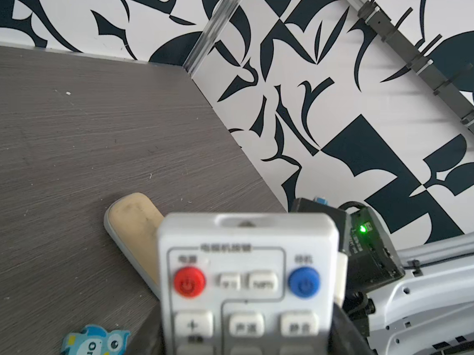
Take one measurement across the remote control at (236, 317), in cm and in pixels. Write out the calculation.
Physical span ~ 4.5 cm
Opposite edges: (162, 317), (331, 317)
Apparent span = 331 - 162 = 169 px
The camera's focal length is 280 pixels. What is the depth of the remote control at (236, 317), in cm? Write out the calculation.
Distance = focal length * physical span / apparent span = 280 * 4.5 / 169 = 7.5 cm
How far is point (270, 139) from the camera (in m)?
0.825
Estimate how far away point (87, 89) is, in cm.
56.1
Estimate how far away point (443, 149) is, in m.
0.606
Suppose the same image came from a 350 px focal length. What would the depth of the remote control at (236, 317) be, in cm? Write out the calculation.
Distance = focal length * physical span / apparent span = 350 * 4.5 / 169 = 9.3 cm
